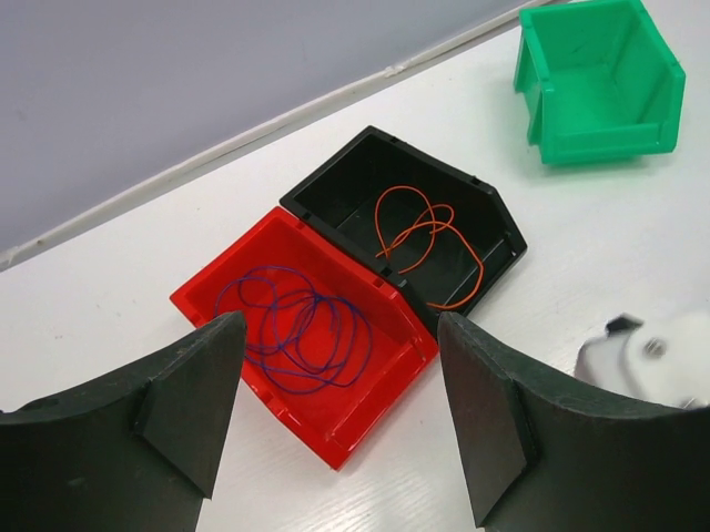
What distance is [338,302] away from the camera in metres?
0.402

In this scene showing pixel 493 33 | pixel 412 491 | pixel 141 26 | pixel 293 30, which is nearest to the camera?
pixel 412 491

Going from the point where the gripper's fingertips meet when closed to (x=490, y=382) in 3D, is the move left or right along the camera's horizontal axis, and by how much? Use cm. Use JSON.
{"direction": "right", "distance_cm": 3.5}

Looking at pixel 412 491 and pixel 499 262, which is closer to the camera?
pixel 412 491

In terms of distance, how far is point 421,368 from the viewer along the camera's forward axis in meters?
0.331

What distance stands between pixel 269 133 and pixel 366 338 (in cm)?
33.3

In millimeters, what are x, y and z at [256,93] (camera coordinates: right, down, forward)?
(-125, -221, 533)

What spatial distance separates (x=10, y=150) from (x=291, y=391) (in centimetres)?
39.5

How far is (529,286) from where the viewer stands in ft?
1.258

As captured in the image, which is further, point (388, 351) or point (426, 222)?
point (426, 222)

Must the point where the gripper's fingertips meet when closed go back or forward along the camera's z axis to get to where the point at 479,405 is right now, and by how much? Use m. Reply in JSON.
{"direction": "back", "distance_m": 0.045}

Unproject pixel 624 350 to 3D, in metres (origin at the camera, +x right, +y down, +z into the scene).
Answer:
(0.119, 0.035, 0.193)

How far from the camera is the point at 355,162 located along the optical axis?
40.9 cm

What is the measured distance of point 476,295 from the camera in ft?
1.145

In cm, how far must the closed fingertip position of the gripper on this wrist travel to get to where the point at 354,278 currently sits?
18.5

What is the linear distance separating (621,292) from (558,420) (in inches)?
14.22

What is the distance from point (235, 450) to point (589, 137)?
0.423 metres

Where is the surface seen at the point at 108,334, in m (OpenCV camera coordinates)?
(-0.250, 0.062, 0.431)

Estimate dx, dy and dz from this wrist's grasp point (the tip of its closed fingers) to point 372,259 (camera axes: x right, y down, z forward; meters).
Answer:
(0.016, -0.026, 0.180)

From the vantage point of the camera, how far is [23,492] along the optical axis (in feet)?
0.186

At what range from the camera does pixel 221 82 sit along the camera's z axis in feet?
1.652

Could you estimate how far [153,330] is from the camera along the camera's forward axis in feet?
1.394

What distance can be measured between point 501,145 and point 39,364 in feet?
1.738

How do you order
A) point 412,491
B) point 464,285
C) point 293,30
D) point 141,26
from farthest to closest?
point 293,30 → point 141,26 → point 464,285 → point 412,491

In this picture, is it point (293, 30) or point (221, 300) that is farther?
point (293, 30)

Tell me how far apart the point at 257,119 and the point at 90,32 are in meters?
0.199

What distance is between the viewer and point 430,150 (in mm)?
488
